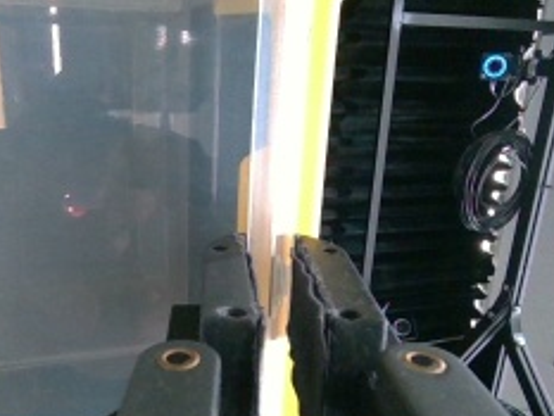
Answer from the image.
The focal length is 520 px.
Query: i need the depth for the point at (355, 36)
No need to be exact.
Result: 2.1 metres.
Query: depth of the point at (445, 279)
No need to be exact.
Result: 2.5 metres.
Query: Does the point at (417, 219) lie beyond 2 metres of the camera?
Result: Yep.
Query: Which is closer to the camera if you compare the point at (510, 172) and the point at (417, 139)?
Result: The point at (510, 172).
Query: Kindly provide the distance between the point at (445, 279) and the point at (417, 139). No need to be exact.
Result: 0.7 metres.
